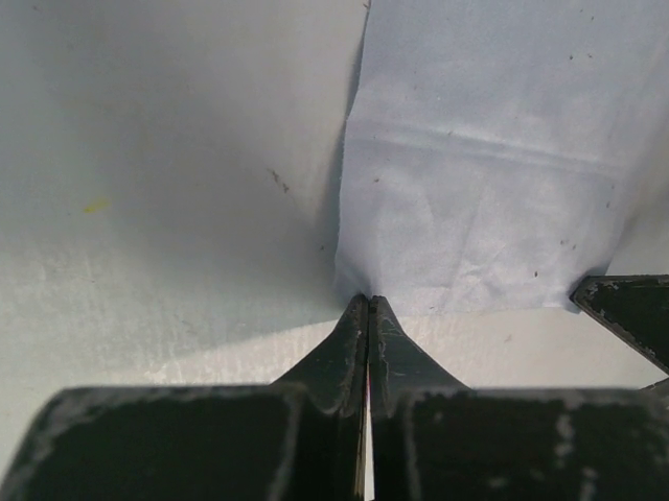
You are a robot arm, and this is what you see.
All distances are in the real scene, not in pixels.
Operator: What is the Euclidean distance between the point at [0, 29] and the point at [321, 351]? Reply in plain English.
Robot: Just about 8.5 centimetres.
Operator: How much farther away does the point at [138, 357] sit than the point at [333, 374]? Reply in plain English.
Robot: Close to 4.7 centimetres.
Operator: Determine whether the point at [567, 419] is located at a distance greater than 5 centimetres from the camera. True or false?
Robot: false
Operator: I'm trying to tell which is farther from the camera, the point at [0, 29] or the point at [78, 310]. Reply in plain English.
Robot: The point at [78, 310] is further away.
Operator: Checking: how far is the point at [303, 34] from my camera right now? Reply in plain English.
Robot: Close to 10.4 centimetres.
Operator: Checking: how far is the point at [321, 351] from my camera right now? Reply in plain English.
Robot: The point at [321, 351] sits about 9.8 centimetres away.
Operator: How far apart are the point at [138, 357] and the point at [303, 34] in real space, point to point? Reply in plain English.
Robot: I'd say 9.6 centimetres.
